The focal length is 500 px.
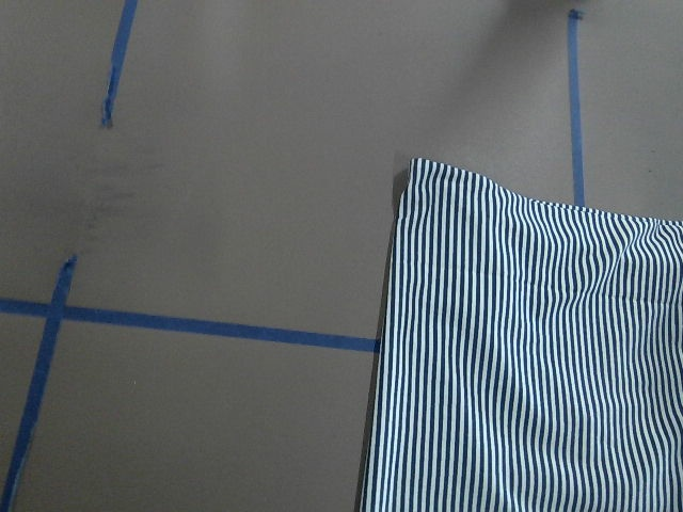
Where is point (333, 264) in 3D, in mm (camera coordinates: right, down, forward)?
(-7, 4, 382)

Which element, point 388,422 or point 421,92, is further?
point 421,92

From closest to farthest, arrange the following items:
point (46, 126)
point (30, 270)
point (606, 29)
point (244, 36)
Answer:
point (30, 270) → point (46, 126) → point (244, 36) → point (606, 29)

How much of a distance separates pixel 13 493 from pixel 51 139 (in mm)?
245

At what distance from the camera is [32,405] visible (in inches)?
12.80

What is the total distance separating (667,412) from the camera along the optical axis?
395 mm

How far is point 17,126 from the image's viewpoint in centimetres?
36.7

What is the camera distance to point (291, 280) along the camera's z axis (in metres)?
0.374

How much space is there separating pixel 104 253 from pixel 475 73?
0.345 m

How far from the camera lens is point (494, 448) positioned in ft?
1.200

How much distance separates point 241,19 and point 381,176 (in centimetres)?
17.9

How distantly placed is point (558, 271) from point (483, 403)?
0.127 metres

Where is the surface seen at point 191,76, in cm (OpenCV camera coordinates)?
(-12.1, -14.7, 39.9)

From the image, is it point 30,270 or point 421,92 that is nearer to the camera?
point 30,270

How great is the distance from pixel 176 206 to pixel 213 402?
146 millimetres

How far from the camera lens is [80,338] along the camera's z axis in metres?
0.340

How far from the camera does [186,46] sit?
1.327 feet

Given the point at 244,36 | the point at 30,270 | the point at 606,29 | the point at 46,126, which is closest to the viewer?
the point at 30,270

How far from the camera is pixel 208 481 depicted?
0.332 metres

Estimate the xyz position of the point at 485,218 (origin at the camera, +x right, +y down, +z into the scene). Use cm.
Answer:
(11.7, -3.3, 40.6)

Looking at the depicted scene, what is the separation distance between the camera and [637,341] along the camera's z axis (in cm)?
40.8

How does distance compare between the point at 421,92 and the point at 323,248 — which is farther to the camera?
the point at 421,92

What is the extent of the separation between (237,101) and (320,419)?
0.255 metres
